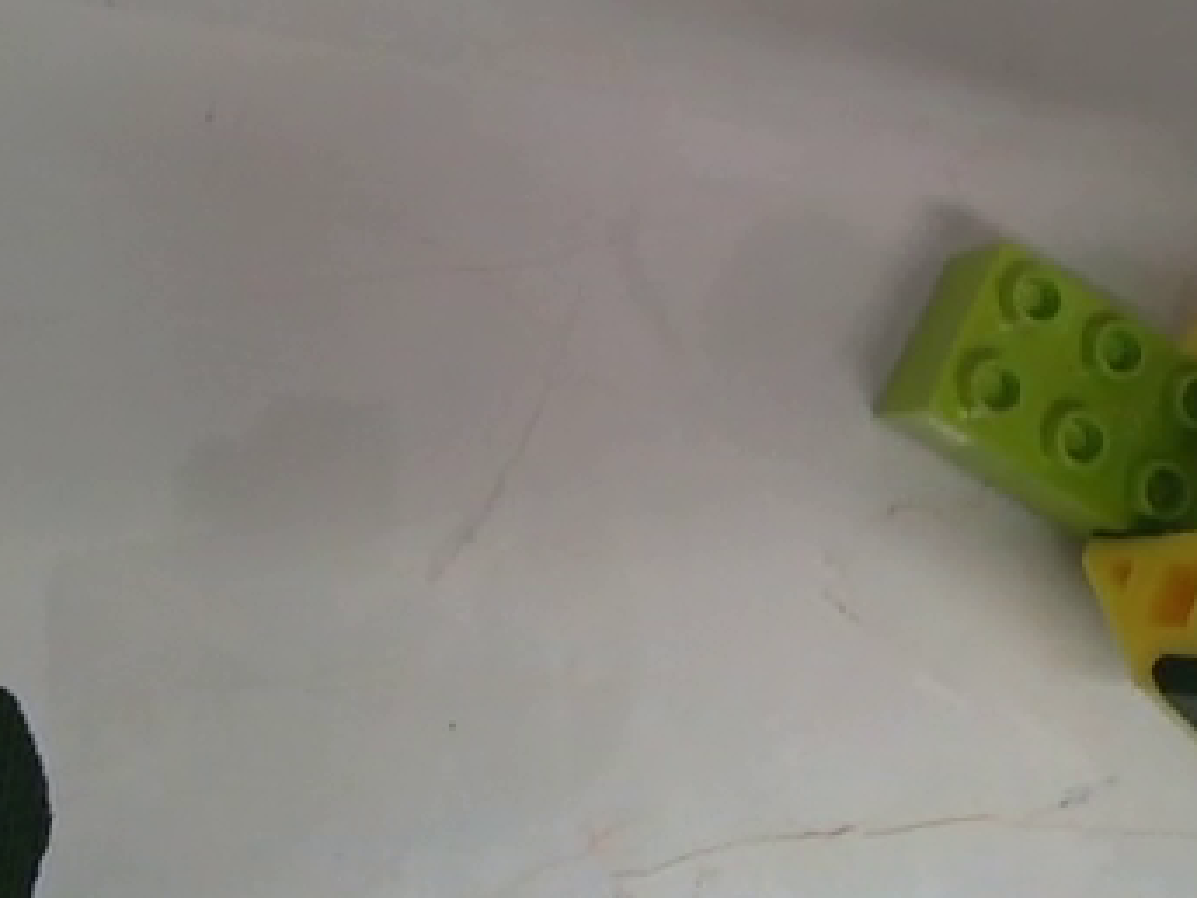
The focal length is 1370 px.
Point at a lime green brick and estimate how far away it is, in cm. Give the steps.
Position in the image: (1028, 374)
Endpoints: (1041, 514), (1151, 328)
Span in the image = sqrt((1151 - 1041)^2 + (514 - 328)^2) = 216 px
Actual span: about 3.4 cm
Distance = focal length * actual span / span in the image = 1370 * 3.4 / 216 = 21.6 cm
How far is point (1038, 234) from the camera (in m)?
0.24
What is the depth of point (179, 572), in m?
0.20
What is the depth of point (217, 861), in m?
0.19
